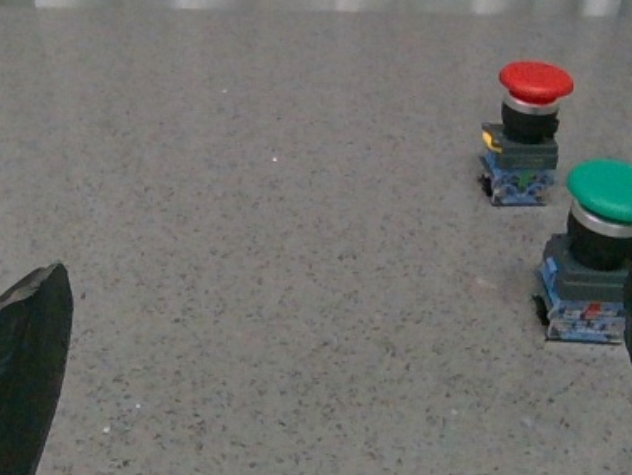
1. how wide would u say the red switch at x=535, y=81 is
a. 37 millimeters b. 65 millimeters
a
2. Checking: how far is the red switch at x=535, y=81 from my camera right now?
a. 169 millimeters b. 735 millimeters c. 353 millimeters d. 81 millimeters
c
3. Quick one: depth of the green switch at x=616, y=193?
a. 1995 millimeters b. 265 millimeters c. 519 millimeters d. 1018 millimeters
b
4. Measure the straight-line distance from the red switch at x=535, y=81 to the green switch at x=616, y=193.
a. 102 millimeters b. 150 millimeters
a
